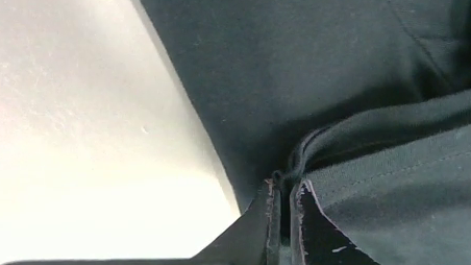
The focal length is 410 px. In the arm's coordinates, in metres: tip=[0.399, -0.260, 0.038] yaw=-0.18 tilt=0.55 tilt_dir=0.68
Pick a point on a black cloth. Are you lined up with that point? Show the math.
Black cloth: pixel (425, 27)
Going straight down, the gripper lands at: (275, 174)
Error right in the picture ≈ 0.060 m
Error up in the picture ≈ 0.052 m
Picture right, in the arm's axes = (cos(yaw), sin(yaw)) = (cos(-0.18), sin(-0.18)) = (0.984, -0.179)
Picture up, in the arm's axes = (-sin(yaw), cos(yaw)) = (0.179, 0.984)
Move = error right × picture right + error up × picture up = 0.060 × (0.984, -0.179) + 0.052 × (0.179, 0.984) = (0.068, 0.040) m
Goal = tip + move = (0.399, -0.260) + (0.068, 0.040) = (0.467, -0.220) m
Length of the move = √(0.068² + 0.040²) = 0.079 m
Lined up (within 0.02 m)? 0.079 ≥ 0.02, so no
